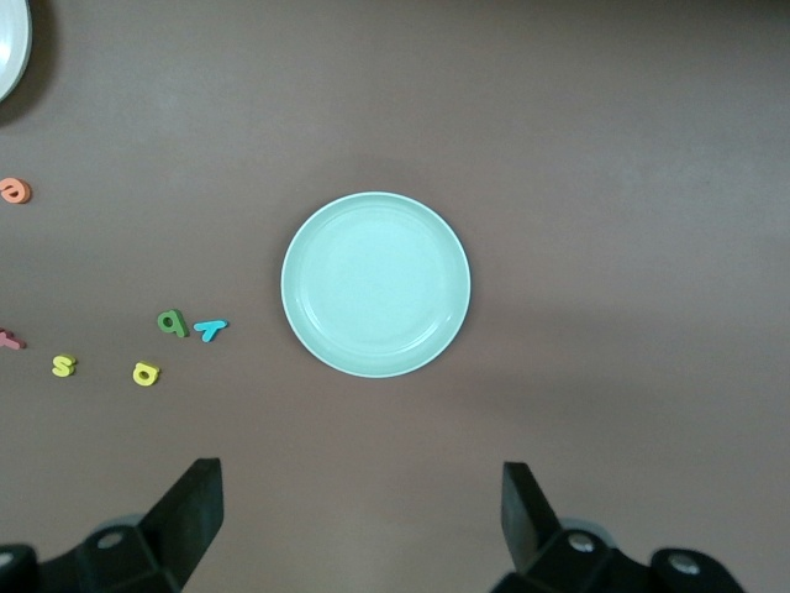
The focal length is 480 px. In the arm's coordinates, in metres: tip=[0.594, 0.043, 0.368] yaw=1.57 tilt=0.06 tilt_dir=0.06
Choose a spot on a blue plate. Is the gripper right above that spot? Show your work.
Blue plate: at (377, 284)
Where the gripper would land: (383, 293)
Gap right in the image ~ -0.007 m
Gap up in the image ~ 0.010 m
Image right, in the arm's axes = (cos(yaw), sin(yaw)) = (cos(1.57), sin(1.57)) = (0.001, 1.000)
Image up, in the arm's axes = (-sin(yaw), cos(yaw)) = (-1.000, 0.001)
Move = gap right * image right + gap up * image up = -0.007 * (0.001, 1.000) + 0.010 * (-1.000, 0.001) = (-0.010, -0.007) m
Goal = tip + move = (0.594, 0.043) + (-0.010, -0.007) = (0.584, 0.036) m
Distance to move = sqrt((-0.010)**2 + (-0.007)**2) = 0.012 m
Lined up (within 0.02 m)? 0.012 < 0.02, so yes
